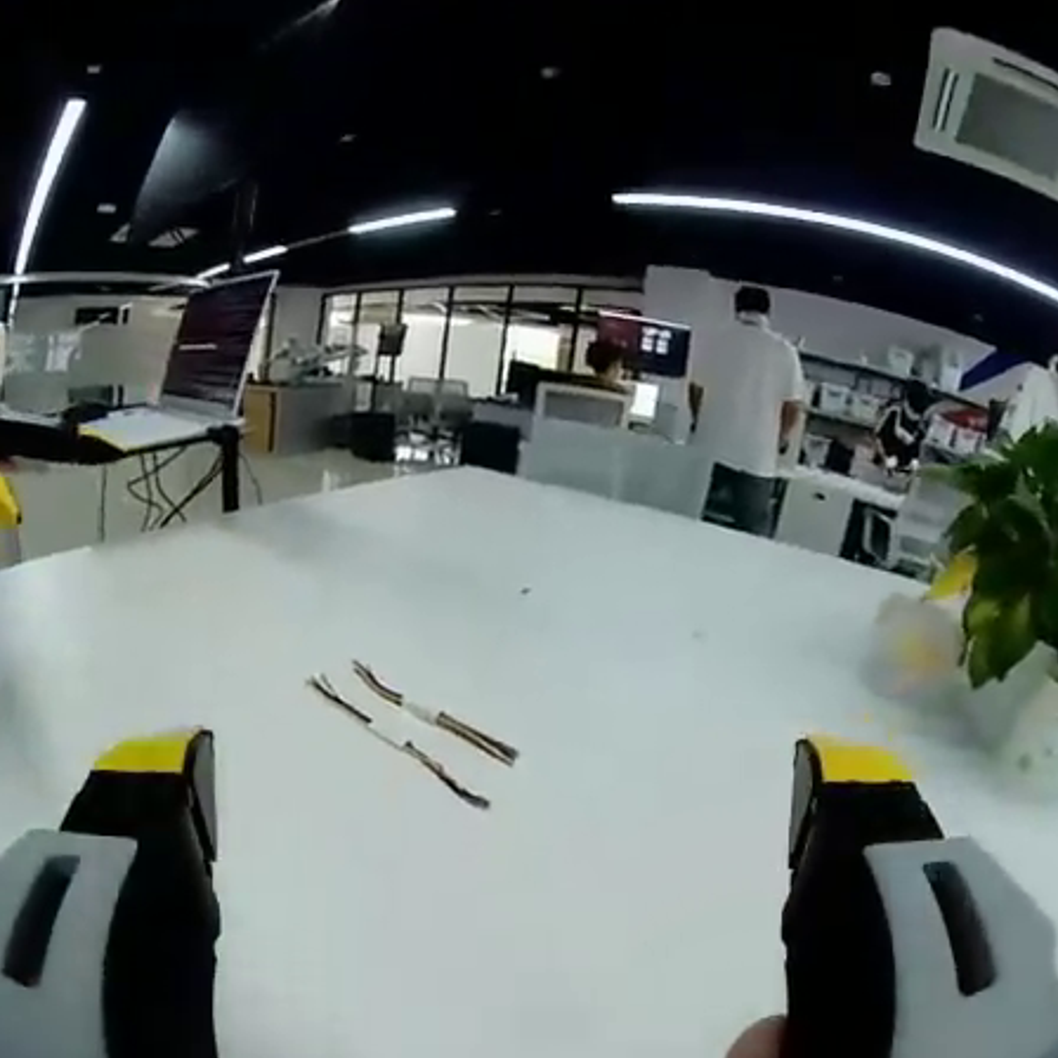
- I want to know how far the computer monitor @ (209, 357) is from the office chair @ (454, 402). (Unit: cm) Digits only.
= 471.6
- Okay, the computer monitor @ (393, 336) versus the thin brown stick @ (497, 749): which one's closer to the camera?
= thin brown stick
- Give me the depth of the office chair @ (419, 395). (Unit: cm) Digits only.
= 527.5
